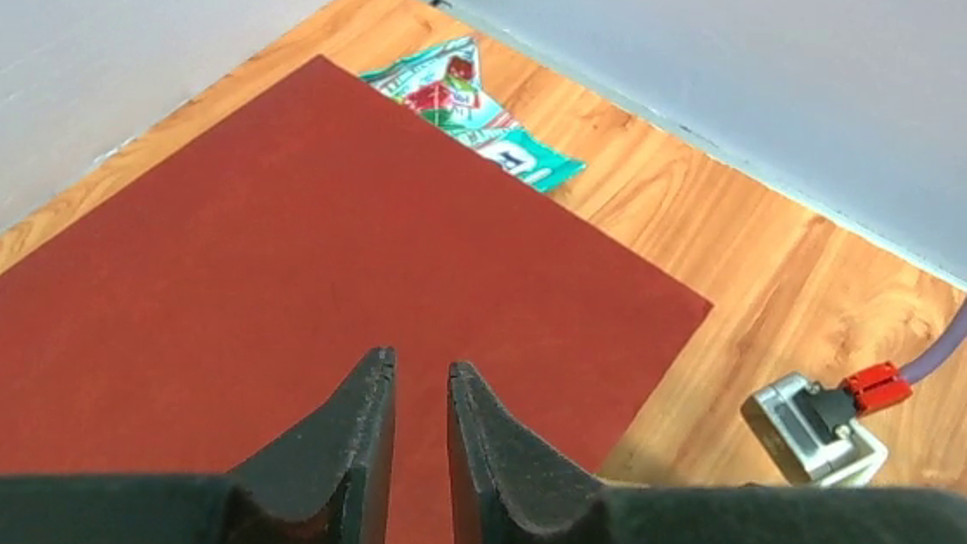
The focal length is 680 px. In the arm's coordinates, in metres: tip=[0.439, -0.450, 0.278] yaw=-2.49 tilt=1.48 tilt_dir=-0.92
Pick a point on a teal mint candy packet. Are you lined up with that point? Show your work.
Teal mint candy packet: at (437, 80)
Going straight down, the gripper lands at: (411, 522)
Error right in the picture ≈ 0.011 m
Error up in the picture ≈ 0.353 m
Picture right, in the arm's axes = (cos(yaw), sin(yaw)) = (cos(-2.49), sin(-2.49)) = (-0.795, -0.606)
Picture up, in the arm's axes = (-sin(yaw), cos(yaw)) = (0.606, -0.795)
Move = error right · picture right + error up · picture up = 0.011 · (-0.795, -0.606) + 0.353 · (0.606, -0.795) = (0.205, -0.287) m
Target = tip + move = (0.439, -0.450) + (0.205, -0.287) = (0.644, -0.737) m
Length of the move = √(0.205² + (-0.287)²) = 0.353 m
Lined up (within 0.02 m)? 0.353 ≥ 0.02, so no
